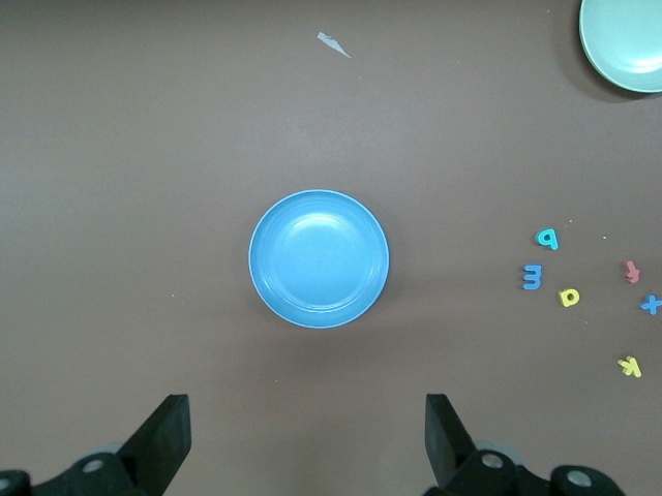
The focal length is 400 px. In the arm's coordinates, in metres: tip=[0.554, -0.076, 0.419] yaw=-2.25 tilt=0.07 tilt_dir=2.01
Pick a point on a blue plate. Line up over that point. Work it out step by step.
Blue plate: at (318, 252)
Spot straight below the gripper: (336, 251)
Error right in the picture ≈ -0.026 m
Error up in the picture ≈ -0.001 m
Picture right, in the arm's axes = (cos(yaw), sin(yaw)) = (cos(-2.25), sin(-2.25)) = (-0.628, -0.778)
Picture up, in the arm's axes = (-sin(yaw), cos(yaw)) = (0.778, -0.628)
Move = error right × picture right + error up × picture up = -0.026 × (-0.628, -0.778) + (-0.001) × (0.778, -0.628) = (0.016, 0.021) m
Goal = tip + move = (0.554, -0.076) + (0.016, 0.021) = (0.570, -0.055) m
Distance to move = √(0.016² + 0.021²) = 0.026 m
Lined up before moving (within 0.02 m)? 0.026 ≥ 0.02, so no
